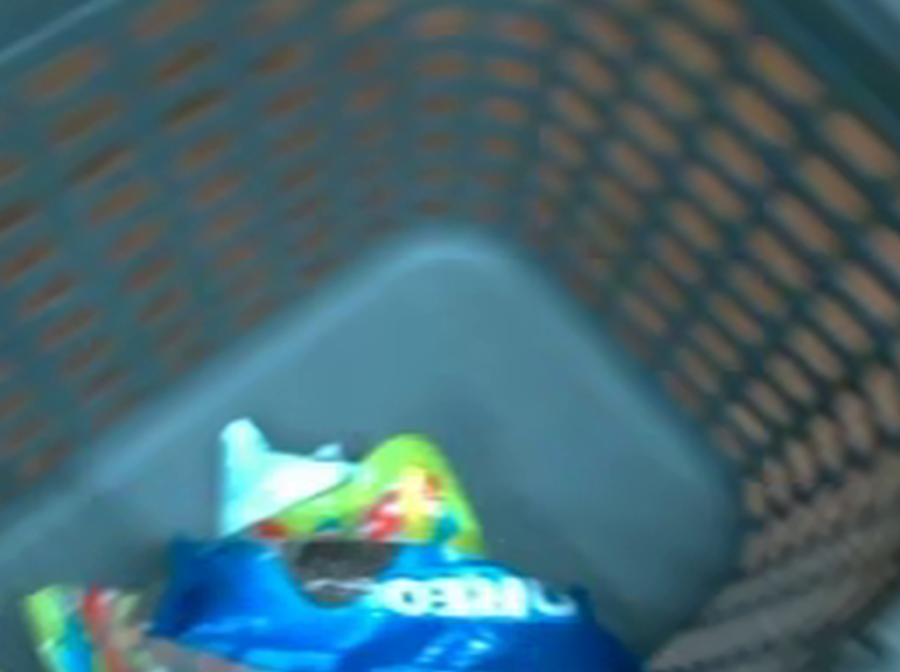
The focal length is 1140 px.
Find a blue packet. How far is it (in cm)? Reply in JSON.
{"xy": [379, 617], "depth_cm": 41.7}
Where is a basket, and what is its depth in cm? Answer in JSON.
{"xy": [457, 127], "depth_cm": 48.8}
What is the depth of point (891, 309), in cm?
38.4
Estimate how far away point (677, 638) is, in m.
0.483
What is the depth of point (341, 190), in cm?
48.6
